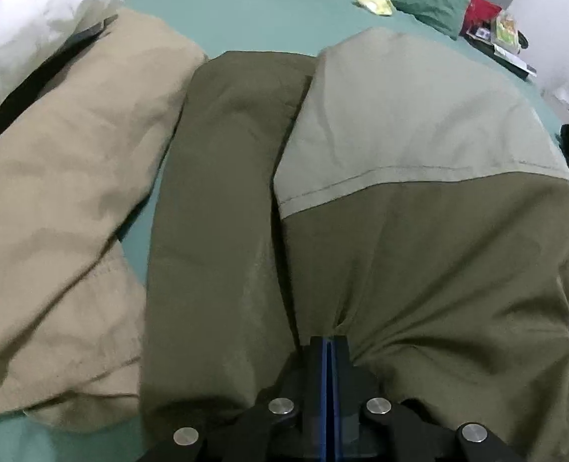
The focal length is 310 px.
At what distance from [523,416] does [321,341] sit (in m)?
0.099

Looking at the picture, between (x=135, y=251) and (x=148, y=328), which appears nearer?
(x=148, y=328)

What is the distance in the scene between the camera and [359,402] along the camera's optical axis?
7.2 centimetres

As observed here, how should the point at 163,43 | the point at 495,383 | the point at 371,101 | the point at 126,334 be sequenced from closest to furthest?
the point at 495,383 → the point at 126,334 → the point at 371,101 → the point at 163,43

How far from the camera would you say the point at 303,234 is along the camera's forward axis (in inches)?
5.10

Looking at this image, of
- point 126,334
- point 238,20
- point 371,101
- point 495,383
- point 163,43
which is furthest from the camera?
point 238,20

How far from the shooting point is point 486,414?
85 mm

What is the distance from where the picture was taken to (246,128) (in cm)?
15.8

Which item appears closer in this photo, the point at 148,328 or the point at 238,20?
the point at 148,328

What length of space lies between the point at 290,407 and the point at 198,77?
21.4 centimetres

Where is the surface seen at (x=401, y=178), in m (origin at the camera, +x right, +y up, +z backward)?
(0.051, 0.024, -0.127)

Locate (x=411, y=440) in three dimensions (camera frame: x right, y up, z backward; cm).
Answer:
(2.7, -4.7, -5.2)

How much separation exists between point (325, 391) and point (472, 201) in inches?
4.02

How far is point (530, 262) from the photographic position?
105 mm

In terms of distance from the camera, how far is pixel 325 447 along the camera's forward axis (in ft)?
0.193

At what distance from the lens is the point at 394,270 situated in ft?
0.379

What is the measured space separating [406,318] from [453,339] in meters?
0.021

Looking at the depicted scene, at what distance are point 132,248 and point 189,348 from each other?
0.078m

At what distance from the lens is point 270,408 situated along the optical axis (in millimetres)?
72

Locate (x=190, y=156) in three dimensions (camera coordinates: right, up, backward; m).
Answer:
(-0.049, 0.039, -0.152)

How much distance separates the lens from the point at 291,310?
123 millimetres

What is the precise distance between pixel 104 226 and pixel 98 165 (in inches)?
1.30

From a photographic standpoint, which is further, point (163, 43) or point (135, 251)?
point (163, 43)
